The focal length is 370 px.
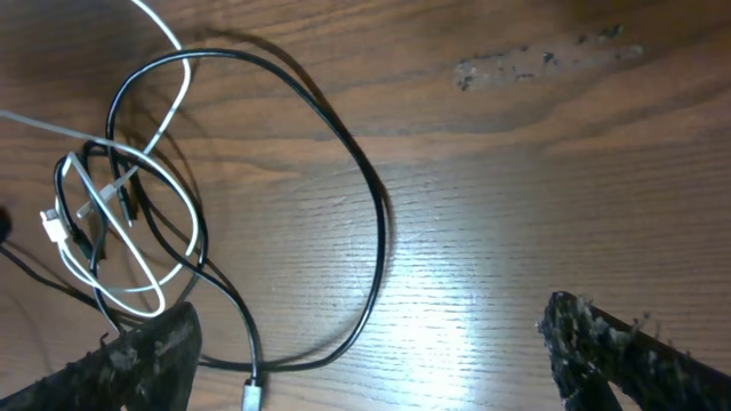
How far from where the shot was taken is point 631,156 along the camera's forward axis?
6.99 inches

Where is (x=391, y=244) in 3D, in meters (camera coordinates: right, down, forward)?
(0.018, 0.025, 0.227)

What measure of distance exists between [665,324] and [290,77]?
0.245 m

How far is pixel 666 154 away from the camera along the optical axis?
173mm

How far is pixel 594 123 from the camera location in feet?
0.585

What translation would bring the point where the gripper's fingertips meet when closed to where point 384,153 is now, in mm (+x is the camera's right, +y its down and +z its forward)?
(13, -64, 118)

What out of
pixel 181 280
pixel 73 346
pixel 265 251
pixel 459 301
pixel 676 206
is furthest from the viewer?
pixel 73 346

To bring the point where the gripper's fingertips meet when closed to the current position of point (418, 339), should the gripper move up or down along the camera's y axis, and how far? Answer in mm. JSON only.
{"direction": "down", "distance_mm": 53}

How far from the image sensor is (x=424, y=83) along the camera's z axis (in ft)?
0.644

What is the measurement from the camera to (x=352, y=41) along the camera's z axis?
201 millimetres

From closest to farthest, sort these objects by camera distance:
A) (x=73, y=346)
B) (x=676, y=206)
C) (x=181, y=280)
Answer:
(x=676, y=206), (x=181, y=280), (x=73, y=346)

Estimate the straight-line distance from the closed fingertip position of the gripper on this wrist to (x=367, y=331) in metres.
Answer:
0.162

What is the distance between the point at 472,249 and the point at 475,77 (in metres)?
0.094

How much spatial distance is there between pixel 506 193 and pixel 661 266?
84 millimetres

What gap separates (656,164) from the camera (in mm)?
175

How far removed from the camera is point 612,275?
0.637 feet

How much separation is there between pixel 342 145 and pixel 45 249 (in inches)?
11.63

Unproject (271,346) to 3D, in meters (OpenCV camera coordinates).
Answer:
(-0.068, 0.107, 0.277)

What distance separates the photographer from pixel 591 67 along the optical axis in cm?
17.3

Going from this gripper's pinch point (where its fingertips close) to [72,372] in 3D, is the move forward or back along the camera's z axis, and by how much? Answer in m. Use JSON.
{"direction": "back", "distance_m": 0.033}

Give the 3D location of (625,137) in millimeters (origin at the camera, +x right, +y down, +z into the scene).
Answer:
(126, -32, 176)

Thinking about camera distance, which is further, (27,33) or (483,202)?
(27,33)

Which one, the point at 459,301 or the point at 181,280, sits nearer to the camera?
the point at 459,301

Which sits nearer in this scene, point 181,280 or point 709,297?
point 709,297

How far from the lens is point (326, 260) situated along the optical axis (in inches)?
9.57

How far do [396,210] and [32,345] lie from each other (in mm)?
404

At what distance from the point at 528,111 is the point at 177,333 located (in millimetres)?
178
